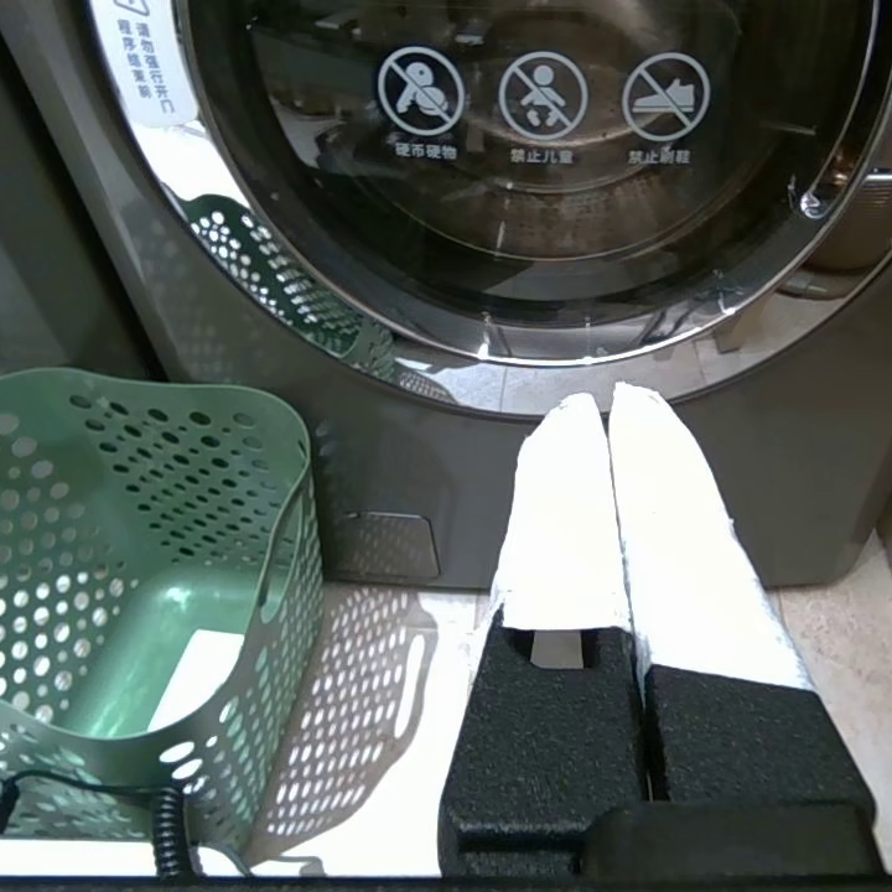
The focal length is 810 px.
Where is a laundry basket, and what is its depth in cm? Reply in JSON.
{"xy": [87, 540], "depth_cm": 78.6}
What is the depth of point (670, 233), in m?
0.545
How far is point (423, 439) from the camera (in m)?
0.701
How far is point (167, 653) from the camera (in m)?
0.828
